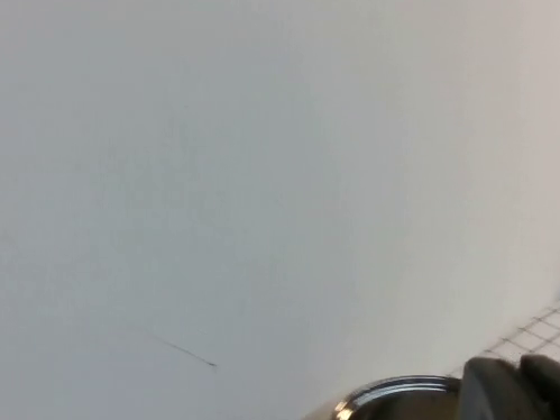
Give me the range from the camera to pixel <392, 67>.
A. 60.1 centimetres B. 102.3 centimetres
A.
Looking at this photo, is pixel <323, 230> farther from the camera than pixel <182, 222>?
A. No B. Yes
B.
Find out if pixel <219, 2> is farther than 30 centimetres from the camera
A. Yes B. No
A.
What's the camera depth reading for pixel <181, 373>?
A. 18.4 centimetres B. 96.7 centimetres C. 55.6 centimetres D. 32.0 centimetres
C.
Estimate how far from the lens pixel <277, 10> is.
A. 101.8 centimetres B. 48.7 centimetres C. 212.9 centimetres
B.
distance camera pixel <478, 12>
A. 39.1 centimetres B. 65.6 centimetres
B.
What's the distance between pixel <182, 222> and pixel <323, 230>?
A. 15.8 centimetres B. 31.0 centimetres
A.
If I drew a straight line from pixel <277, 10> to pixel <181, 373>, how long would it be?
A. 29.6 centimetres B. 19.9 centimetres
A.
